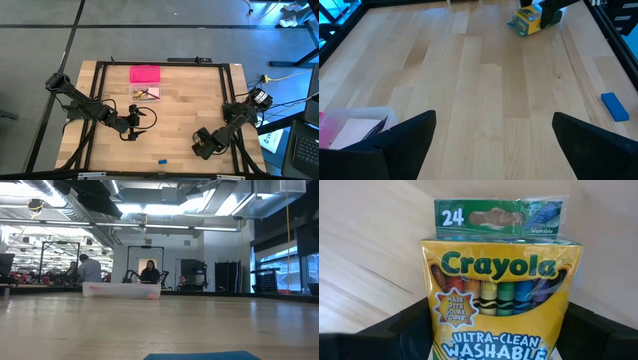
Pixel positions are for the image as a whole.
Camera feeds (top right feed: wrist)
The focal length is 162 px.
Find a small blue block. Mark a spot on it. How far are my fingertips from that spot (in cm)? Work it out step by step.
Where the fingertips would meet: pixel (494, 120), depth ≈ 11.0 cm
Small blue block: pixel (615, 106), depth ≈ 26.6 cm
Ahead = object depth - fingertip depth = 26.6 - 11.0 = 15.6 cm
Right of the fingertips ≈ 21.6 cm
Down from the fingertips ≈ 0.5 cm
Distance = √(ahead² + right² + down²) = √(15.6² + 21.6² + 0.5²) = 26.6 cm
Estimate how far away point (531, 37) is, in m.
0.40
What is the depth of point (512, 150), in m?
0.25
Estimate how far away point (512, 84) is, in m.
0.32
